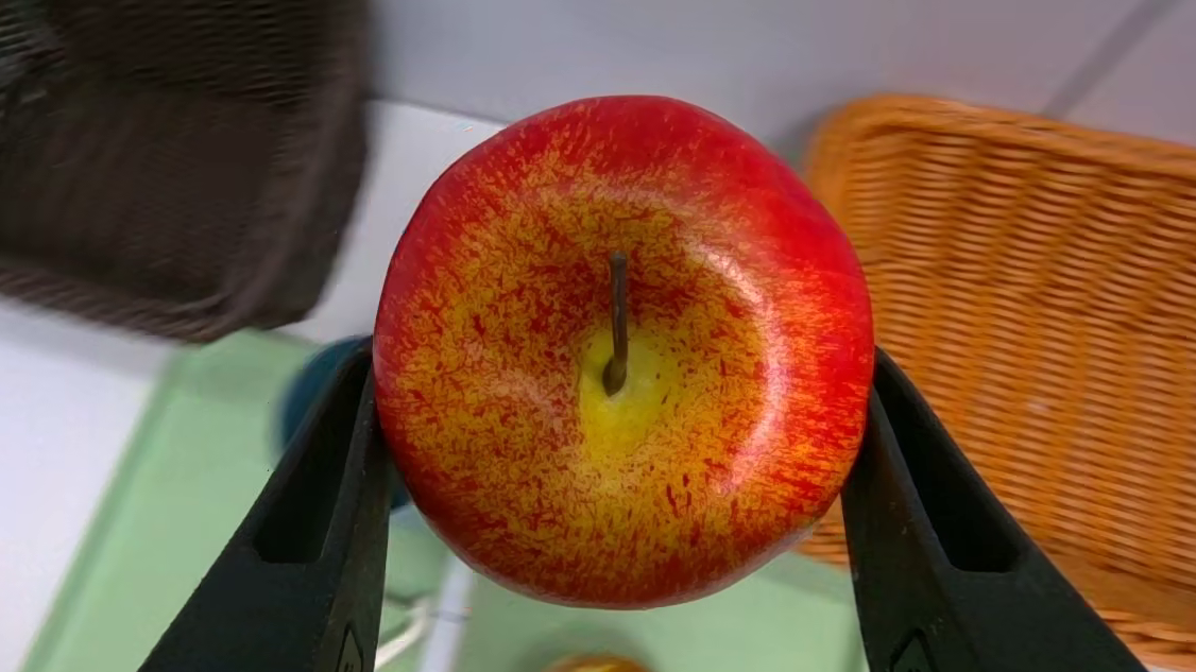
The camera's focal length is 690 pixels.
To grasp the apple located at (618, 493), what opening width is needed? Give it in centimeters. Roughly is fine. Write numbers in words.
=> seven centimetres
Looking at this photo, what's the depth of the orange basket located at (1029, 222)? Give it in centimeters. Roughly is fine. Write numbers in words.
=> thirty-one centimetres
